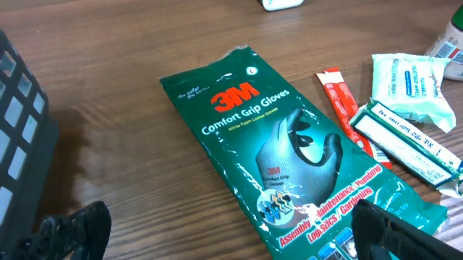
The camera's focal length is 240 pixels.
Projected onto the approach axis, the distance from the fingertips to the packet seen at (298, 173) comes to 106 millimeters.
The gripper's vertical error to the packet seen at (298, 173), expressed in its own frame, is 59 millimeters down.
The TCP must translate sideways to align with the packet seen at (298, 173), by 61 millimeters right.
